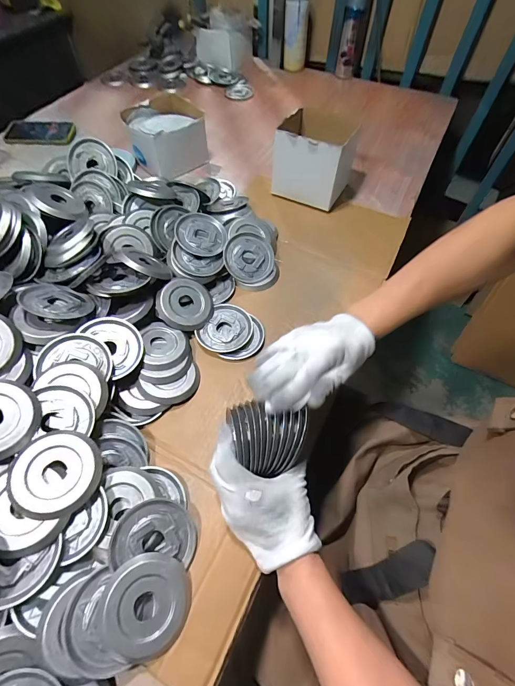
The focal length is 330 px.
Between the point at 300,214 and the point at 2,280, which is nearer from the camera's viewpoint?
the point at 2,280

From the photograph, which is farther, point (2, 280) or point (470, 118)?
point (470, 118)

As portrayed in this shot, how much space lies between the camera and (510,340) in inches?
47.84

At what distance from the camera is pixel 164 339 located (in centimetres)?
47.9

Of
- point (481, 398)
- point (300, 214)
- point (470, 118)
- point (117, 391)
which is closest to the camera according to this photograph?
point (117, 391)

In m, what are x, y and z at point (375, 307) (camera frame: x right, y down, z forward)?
(0.149, -0.045, 0.419)

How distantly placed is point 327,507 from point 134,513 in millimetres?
263

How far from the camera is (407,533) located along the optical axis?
35.5cm

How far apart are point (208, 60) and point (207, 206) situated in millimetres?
1079

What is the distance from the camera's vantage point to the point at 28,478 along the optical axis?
33.2 centimetres

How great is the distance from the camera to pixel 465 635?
0.21m

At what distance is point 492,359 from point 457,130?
81.3 cm

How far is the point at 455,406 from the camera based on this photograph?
1267mm

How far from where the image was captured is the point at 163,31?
1.27 m

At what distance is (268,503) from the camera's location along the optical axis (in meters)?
0.33

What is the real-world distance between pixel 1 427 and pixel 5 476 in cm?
4.9

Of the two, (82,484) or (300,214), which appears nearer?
(82,484)

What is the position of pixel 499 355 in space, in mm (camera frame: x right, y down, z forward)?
(918, 47, 1255)

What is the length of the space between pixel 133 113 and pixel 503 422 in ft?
2.96

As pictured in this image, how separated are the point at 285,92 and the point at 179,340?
951 millimetres

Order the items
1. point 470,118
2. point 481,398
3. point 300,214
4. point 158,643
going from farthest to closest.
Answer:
point 481,398, point 470,118, point 300,214, point 158,643

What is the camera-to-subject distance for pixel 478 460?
24.4 centimetres

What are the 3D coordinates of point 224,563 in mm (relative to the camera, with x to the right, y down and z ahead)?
(-35, 237, 356)
